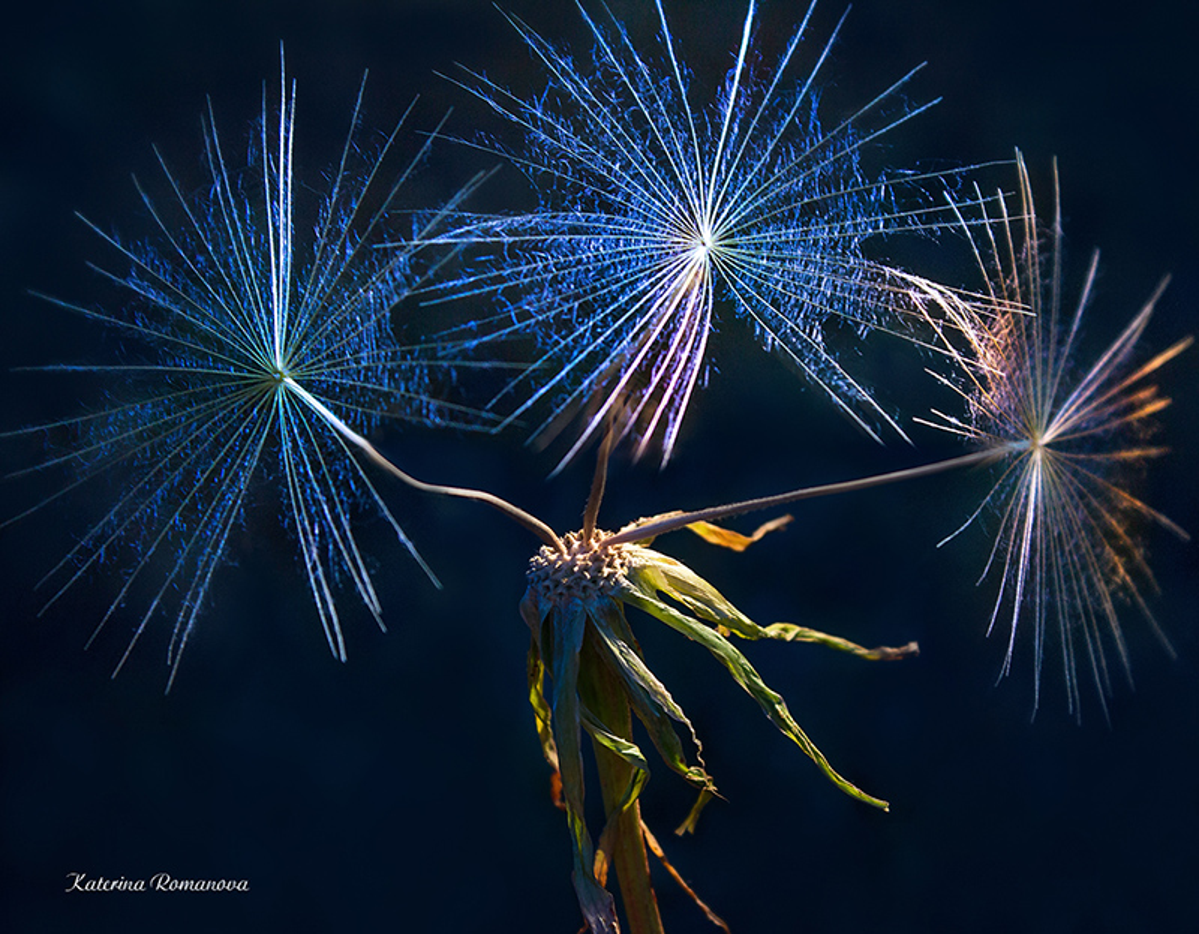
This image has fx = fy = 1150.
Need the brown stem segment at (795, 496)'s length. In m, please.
around 0.033 metres
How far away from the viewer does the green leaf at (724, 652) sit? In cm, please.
around 9.1 centimetres
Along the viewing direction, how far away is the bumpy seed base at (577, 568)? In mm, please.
around 91 millimetres
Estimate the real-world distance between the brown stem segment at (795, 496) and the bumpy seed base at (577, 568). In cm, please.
around 1.8 centimetres
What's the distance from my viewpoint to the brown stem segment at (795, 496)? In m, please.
around 0.086 metres
